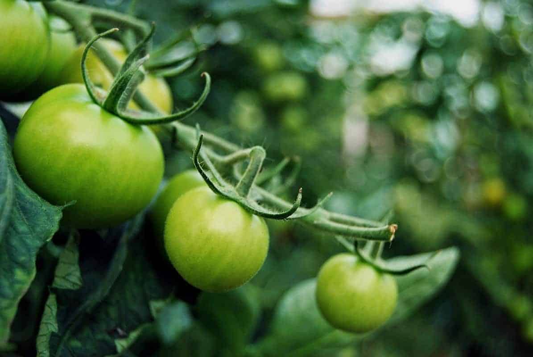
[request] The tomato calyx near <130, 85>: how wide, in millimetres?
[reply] roughly 47 mm
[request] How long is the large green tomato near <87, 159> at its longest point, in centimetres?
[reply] I'd put the large green tomato near <87, 159> at 5.8 cm.
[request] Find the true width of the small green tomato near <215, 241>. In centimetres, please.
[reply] Somewhere near 4.1 cm.
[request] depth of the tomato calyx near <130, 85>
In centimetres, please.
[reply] It's roughly 32.1 cm from the lens.
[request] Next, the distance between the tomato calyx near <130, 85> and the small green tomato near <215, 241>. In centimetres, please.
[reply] Straight line: 7.2 cm.
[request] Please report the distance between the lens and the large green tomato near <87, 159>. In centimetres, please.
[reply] 29.9 cm or so.
